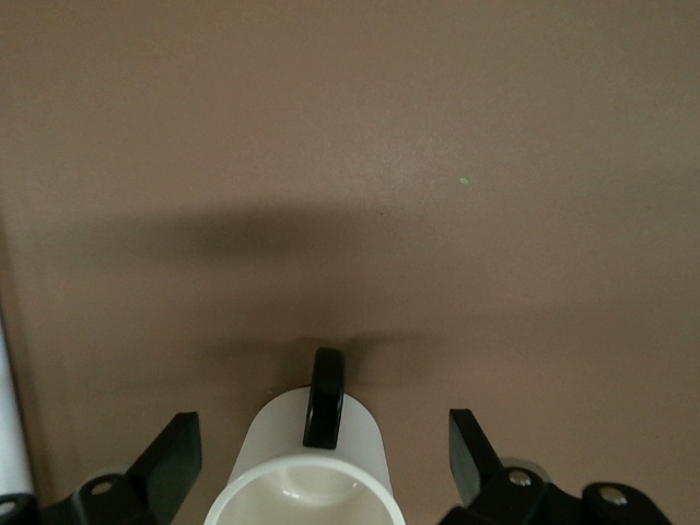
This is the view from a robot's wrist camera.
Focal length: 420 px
Q1. I need to know whether the white mug is less than 200 millimetres from the hand's fingertips.
[A] Yes
[B] No
A1. [A] Yes

Q2. State the distance between the gripper fingertips and the black handle at 324,410.
[A] 41 millimetres
[B] 222 millimetres
[C] 127 millimetres
[D] 72 millimetres
A2. [A] 41 millimetres

